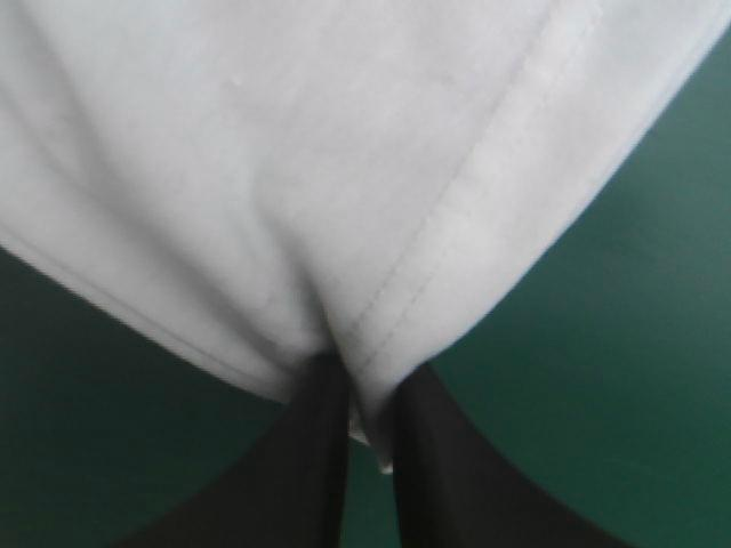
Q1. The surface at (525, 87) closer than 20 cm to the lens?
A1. Yes

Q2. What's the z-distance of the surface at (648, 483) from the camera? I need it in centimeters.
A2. 12.0 cm

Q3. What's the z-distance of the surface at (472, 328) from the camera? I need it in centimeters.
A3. 10.5 cm

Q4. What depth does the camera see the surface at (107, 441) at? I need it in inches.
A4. 4.7 in

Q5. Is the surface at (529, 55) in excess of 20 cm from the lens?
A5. No

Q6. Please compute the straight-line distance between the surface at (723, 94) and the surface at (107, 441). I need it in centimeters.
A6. 12.7 cm

